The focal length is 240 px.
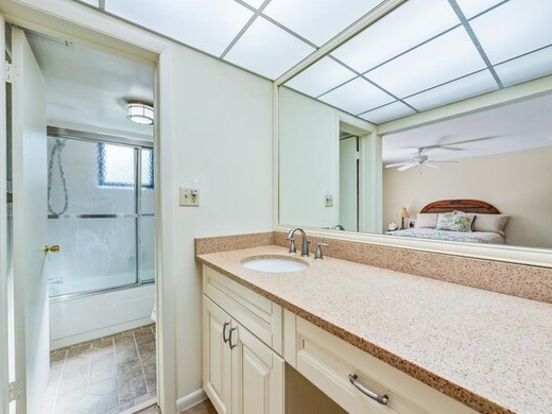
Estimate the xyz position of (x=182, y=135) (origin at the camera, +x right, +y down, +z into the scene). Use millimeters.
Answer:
(-518, -393, 1328)

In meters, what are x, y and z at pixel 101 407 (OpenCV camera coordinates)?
(-0.98, 1.12, 1.34)

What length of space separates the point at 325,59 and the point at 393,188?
2.83 ft

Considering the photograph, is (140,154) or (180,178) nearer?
(180,178)

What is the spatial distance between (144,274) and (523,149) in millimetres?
3122

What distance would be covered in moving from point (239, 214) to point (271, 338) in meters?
0.86

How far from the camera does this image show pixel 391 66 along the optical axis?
124 centimetres

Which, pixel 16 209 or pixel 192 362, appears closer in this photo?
pixel 16 209

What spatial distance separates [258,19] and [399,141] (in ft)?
2.91

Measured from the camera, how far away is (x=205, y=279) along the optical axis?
133 centimetres

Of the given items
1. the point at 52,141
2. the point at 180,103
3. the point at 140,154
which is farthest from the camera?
the point at 140,154

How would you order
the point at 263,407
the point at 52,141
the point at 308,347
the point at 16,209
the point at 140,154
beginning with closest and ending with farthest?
the point at 308,347 → the point at 263,407 → the point at 16,209 → the point at 52,141 → the point at 140,154

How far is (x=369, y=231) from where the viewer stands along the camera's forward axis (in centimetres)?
123

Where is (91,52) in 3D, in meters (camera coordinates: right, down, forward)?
(-1.07, -0.89, 1.41)

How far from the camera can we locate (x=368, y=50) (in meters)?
1.25

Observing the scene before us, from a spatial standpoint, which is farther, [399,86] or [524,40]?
[399,86]

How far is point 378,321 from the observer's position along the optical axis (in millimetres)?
584

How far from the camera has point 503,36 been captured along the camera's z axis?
2.85 feet

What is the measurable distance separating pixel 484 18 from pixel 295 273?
48.0 inches

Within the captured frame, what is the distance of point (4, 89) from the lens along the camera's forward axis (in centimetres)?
98

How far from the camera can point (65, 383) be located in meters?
1.51

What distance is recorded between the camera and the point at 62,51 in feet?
4.58

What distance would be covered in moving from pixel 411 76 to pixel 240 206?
1.15m
